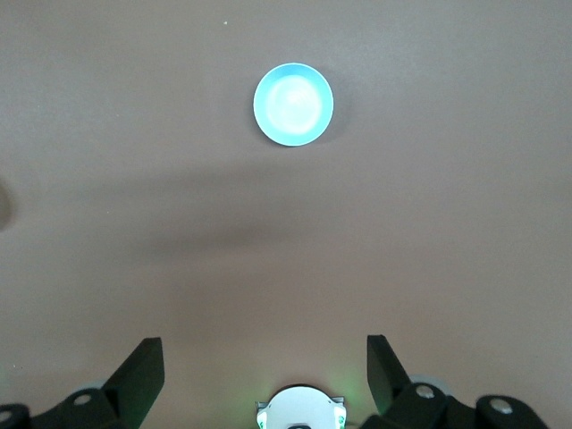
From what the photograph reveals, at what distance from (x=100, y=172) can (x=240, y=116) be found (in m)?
0.264

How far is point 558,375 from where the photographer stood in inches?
27.15

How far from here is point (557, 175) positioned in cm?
57.6

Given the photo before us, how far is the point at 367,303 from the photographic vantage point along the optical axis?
65.2 cm

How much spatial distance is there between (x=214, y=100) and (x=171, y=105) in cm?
7.1

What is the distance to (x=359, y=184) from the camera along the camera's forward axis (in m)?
0.590

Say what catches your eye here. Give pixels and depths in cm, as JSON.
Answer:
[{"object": "blue bowl", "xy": [294, 105], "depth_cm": 55.0}]

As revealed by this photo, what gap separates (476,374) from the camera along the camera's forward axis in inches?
27.26

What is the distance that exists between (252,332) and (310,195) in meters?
0.296

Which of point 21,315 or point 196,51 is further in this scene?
point 21,315

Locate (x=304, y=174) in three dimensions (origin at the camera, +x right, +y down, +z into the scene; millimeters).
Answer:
(27, -70, 588)

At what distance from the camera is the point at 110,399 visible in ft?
0.363

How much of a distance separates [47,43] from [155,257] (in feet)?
1.264

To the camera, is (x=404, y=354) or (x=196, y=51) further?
(x=404, y=354)

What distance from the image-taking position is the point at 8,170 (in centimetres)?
59.7

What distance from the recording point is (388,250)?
0.622m

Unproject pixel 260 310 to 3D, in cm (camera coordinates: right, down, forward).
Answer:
(-5.3, 18.1, 66.2)

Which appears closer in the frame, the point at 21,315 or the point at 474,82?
the point at 474,82
